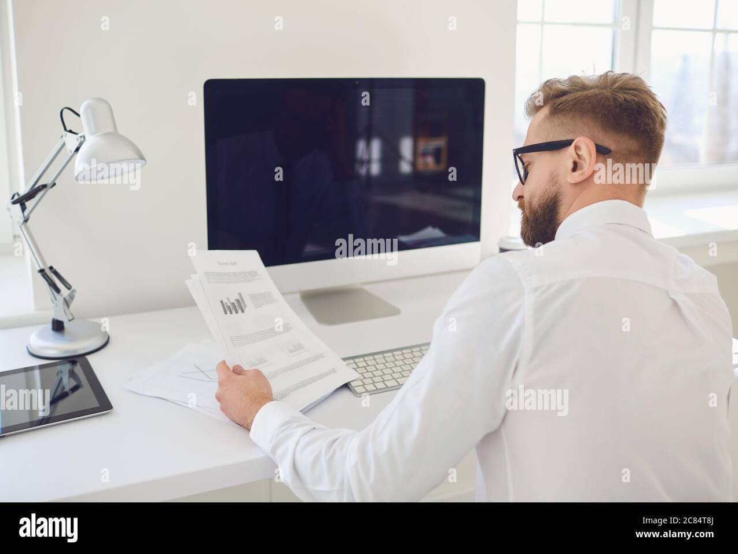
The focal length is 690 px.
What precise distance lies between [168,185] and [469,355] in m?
1.09

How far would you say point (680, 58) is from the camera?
111 inches

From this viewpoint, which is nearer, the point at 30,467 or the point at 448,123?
the point at 30,467

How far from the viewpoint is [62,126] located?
1518 mm

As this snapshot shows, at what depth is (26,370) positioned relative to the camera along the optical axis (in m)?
1.32

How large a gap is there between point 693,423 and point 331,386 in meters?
0.61

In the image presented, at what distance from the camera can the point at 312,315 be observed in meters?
1.70

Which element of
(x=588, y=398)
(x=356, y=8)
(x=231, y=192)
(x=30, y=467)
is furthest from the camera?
(x=356, y=8)

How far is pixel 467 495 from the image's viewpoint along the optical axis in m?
2.07

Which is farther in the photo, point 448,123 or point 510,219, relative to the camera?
point 510,219

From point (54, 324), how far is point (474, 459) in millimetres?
1236

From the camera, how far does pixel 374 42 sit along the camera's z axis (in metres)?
1.89

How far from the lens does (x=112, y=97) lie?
1602 millimetres

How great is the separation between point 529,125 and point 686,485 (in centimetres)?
61

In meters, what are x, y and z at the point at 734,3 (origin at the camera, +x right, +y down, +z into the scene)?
(1.51, -1.13, 2.89)

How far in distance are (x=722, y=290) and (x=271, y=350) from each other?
203 centimetres

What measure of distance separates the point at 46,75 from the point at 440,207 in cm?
97

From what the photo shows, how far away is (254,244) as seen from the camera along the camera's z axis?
1563 mm

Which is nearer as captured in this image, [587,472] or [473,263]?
[587,472]

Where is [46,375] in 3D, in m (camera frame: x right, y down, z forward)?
(-0.61, 0.19, 1.31)

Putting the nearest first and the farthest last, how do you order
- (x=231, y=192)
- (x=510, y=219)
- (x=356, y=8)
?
1. (x=231, y=192)
2. (x=356, y=8)
3. (x=510, y=219)

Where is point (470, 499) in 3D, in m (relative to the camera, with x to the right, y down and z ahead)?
(0.31, 0.67, 2.09)

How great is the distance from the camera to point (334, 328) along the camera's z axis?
1628 millimetres
